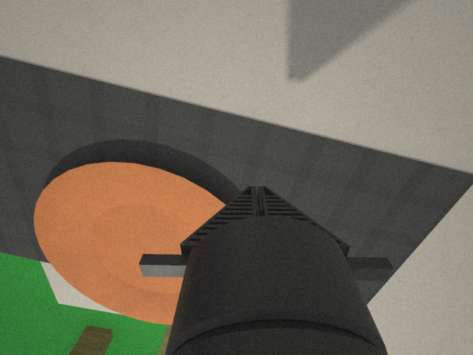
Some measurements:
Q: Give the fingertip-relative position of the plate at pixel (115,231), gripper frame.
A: 0.151 m to the left, 0.103 m down and 0.067 m forward in the gripper frame.
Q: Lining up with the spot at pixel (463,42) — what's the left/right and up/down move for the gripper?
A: 0.135 m to the right and 0.083 m up in the gripper's own frame.
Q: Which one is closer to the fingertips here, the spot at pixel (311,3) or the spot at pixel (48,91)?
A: The spot at pixel (311,3) sits closer.
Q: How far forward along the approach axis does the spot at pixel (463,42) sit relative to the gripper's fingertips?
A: It's 0.055 m.
